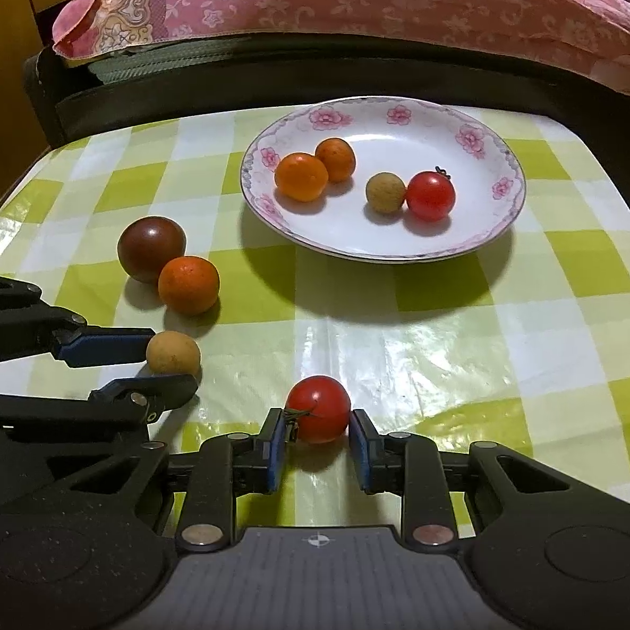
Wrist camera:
Operator: Not the length, the width: how wide is the red tomato located at <319, 396>?
A: 0.037m B: 0.021m
Robot: B: 0.021m
Operator: Where along the depth axis is the white flowered plate located at <405, 137>, counting from the camera?
A: 0.154m B: 0.276m
Robot: B: 0.276m
Operator: Estimate how far from the lens the red tomato located at <319, 396> is.
A: 0.244m B: 0.430m C: 0.138m
Robot: C: 0.138m
